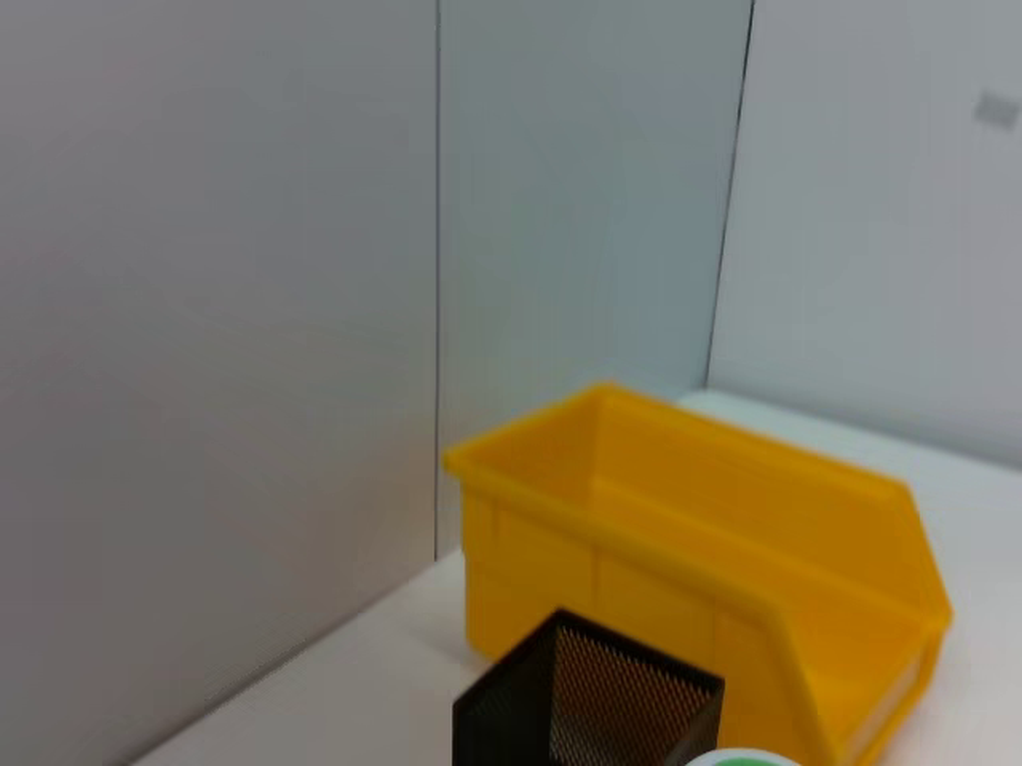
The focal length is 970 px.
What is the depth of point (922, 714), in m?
0.511
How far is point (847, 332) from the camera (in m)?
0.855
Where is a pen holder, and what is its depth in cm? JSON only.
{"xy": [583, 709], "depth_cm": 39.8}
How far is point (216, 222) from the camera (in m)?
0.419
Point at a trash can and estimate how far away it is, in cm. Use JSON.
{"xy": [703, 529], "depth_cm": 55.5}
